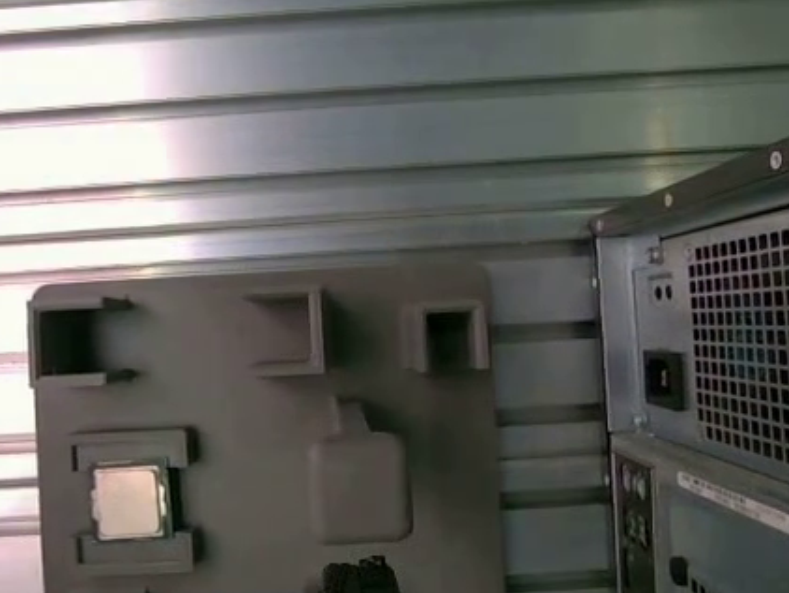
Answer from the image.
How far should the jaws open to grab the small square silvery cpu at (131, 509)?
3.4 centimeters.
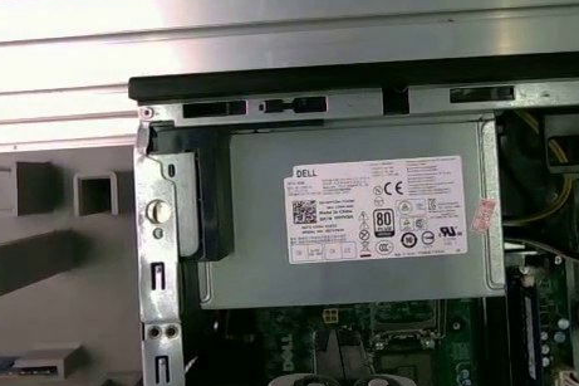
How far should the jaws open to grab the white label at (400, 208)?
4.2 centimeters.
